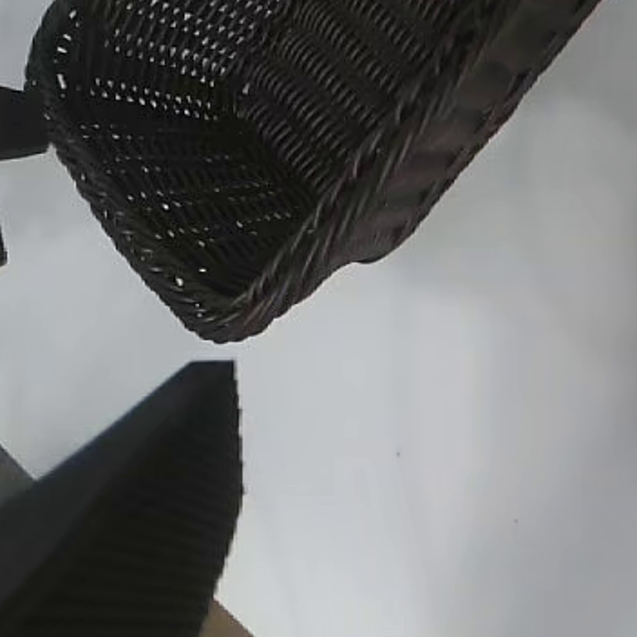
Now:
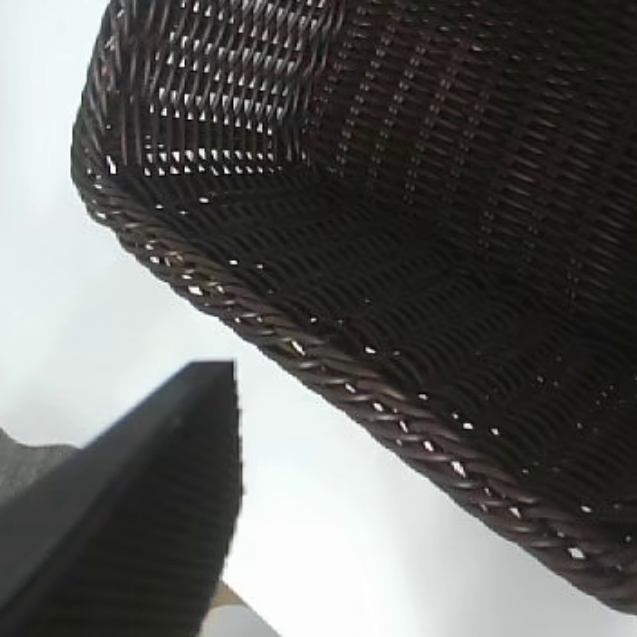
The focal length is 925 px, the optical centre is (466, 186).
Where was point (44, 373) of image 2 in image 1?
[66, 413]
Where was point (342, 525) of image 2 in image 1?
[362, 568]
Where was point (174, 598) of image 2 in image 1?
on the gripper
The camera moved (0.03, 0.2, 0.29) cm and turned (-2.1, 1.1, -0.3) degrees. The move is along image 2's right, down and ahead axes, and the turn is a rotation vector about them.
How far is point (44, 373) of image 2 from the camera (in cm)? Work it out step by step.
Same point in image 1: (66, 413)
Lens distortion: small
Without the rotation = (66, 413) rotated by (2.1, -1.1, 0.3) degrees = (47, 377)
Shift in y = 377 - 373 = 4 px, too small to triangulate
Depth ≈ 47.3 cm
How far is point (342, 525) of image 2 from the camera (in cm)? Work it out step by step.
Same point in image 1: (362, 568)
Lens distortion: small
Without the rotation = (362, 568) rotated by (2.1, -1.1, 0.3) degrees = (344, 529)
Shift in y = 529 - 525 = 4 px, too small to triangulate
Depth ≈ 37.7 cm
